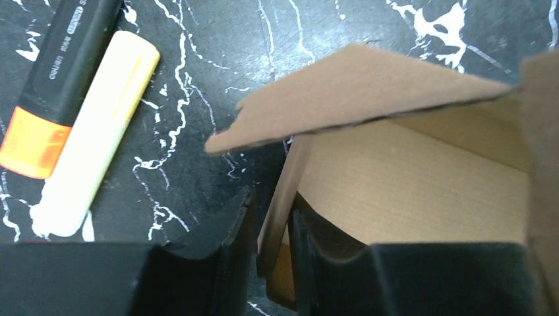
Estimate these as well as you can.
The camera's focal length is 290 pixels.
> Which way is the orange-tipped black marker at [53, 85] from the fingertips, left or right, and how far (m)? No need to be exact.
0.11 left
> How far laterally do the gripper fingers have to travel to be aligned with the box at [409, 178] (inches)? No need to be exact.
3 right
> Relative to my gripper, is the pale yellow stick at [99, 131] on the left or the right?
left
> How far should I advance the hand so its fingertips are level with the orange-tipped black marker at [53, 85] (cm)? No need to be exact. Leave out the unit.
4
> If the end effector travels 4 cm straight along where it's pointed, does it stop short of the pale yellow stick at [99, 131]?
no
